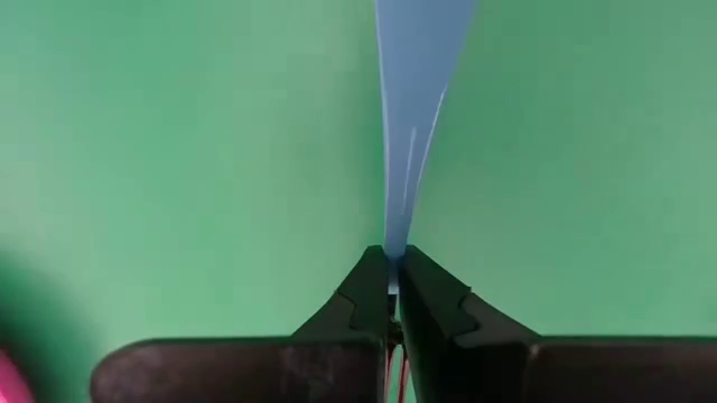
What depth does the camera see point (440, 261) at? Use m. 0.167m.
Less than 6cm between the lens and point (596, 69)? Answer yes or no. No.
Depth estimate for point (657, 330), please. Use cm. 17.5cm.
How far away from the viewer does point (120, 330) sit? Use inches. 7.7in.
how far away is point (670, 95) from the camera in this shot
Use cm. 13.2cm.
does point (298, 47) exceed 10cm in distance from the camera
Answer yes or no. Yes.
